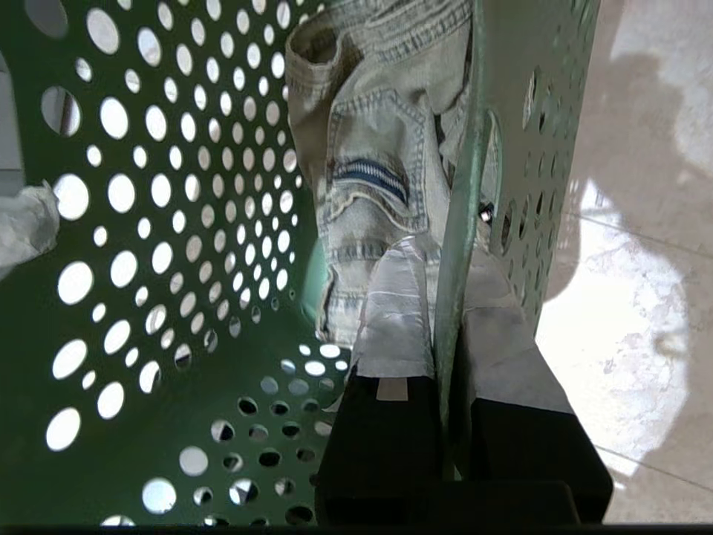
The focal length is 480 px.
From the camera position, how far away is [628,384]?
69.8 centimetres

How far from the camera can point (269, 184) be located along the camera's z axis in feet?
1.126

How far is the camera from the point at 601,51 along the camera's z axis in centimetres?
63.8

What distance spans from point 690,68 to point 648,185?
16.3 cm

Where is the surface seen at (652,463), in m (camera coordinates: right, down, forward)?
(0.466, 0.310, 0.703)

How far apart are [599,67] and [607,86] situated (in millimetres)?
29

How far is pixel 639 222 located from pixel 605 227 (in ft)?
0.150

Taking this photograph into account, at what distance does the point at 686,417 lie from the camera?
2.219 ft

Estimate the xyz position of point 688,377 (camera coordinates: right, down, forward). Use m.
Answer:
(0.498, 0.166, 0.667)

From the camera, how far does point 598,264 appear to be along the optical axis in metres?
0.689

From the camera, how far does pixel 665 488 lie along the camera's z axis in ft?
2.319

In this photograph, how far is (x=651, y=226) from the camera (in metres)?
0.654

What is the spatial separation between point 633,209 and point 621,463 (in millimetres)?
402

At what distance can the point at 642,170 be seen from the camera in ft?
2.124

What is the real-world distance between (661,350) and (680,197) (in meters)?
0.229

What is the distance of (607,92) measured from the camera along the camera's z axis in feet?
2.131

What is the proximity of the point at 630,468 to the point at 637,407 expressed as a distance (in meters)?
0.104

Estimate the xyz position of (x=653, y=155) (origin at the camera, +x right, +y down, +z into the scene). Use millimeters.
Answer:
(422, -160, 640)
